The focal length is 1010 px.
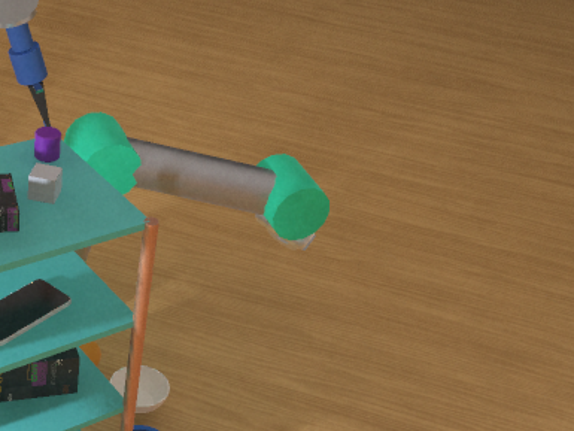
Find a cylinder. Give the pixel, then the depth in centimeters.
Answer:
(46, 143), 133.9 centimeters

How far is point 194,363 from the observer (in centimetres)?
181.2

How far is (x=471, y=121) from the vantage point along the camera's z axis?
284.7cm

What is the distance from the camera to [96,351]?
171.6cm

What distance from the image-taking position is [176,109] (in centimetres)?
262.8

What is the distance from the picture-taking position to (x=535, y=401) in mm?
1900

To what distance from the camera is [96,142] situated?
164.7cm

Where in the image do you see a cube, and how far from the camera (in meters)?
(45, 184), 1.258 meters
